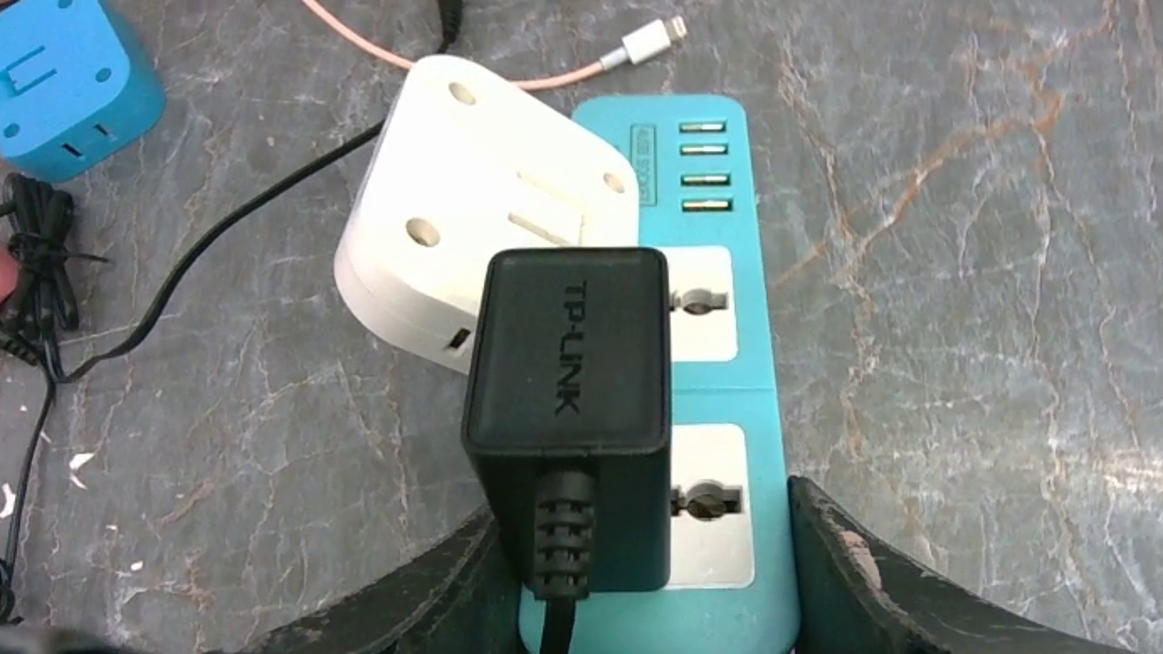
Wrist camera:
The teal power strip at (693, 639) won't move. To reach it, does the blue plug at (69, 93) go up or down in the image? down
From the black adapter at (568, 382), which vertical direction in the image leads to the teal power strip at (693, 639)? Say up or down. down
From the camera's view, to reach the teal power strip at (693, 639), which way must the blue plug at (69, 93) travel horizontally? right
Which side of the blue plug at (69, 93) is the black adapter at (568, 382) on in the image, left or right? right
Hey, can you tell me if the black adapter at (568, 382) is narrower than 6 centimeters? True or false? true
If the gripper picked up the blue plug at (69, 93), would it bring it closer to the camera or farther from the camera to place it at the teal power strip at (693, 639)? closer
